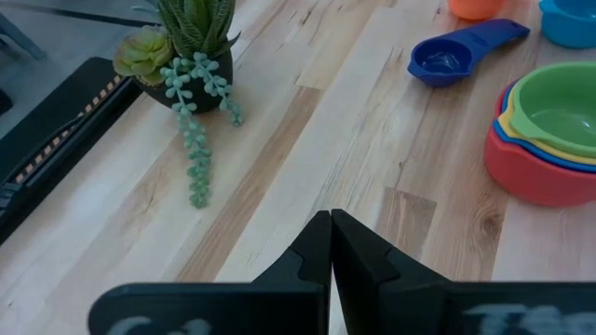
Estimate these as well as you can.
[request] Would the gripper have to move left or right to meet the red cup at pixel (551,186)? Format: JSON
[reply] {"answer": "right"}
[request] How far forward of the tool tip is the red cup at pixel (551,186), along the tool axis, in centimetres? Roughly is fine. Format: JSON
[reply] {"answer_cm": 7}
